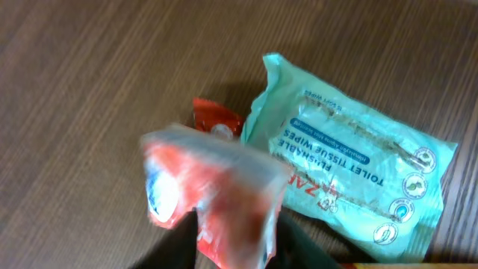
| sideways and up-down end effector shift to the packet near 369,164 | Right 69 millimetres, then up 4 millimetres. |
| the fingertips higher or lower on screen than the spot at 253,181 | Lower. |
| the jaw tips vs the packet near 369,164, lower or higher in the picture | Lower. |
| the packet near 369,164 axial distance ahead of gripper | 37 millimetres. |
